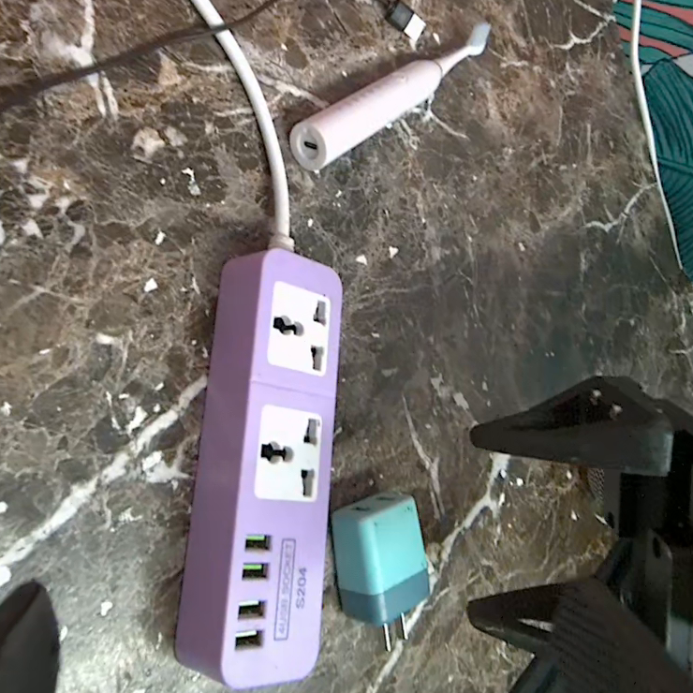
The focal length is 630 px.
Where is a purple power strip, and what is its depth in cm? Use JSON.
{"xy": [254, 580], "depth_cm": 23.9}
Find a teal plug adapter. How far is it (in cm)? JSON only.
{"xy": [378, 548], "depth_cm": 28.2}
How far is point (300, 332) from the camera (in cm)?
27.8
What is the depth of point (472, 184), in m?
0.444
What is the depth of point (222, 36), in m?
0.311
